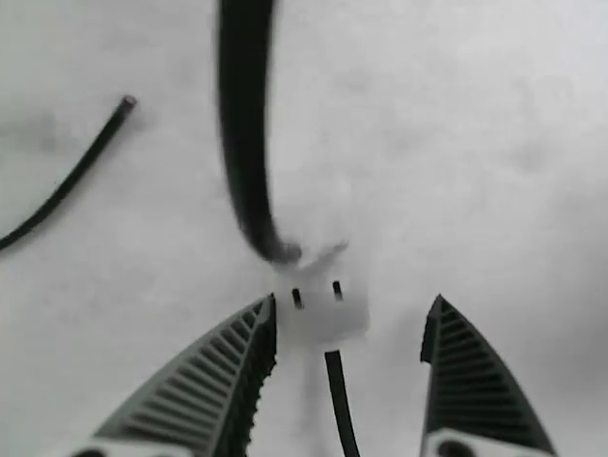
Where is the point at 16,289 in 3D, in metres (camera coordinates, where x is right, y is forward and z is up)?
(-0.104, 0.158, -0.022)

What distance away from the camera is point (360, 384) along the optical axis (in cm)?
17.4

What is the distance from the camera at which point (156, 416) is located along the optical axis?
8.3 cm

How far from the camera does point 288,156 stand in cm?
14.1

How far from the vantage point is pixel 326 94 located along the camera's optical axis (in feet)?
0.442

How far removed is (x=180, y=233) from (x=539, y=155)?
121 mm

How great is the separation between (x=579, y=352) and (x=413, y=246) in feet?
0.265

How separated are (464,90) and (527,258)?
0.207ft

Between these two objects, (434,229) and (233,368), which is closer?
(233,368)

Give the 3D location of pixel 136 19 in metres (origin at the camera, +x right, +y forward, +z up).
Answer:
(-0.049, 0.128, 0.061)

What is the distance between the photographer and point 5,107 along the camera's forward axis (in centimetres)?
13.7

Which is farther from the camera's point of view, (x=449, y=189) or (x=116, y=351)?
(x=116, y=351)

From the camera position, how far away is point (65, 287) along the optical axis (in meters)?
0.158

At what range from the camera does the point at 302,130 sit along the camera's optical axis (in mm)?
139

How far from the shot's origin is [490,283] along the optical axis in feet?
0.516

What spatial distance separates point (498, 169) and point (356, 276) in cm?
5.9

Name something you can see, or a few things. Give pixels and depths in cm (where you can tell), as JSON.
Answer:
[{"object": "black cable", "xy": [248, 144]}, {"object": "small white plug", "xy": [320, 309], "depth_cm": 16.2}]

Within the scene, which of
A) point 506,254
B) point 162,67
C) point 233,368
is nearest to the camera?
point 233,368
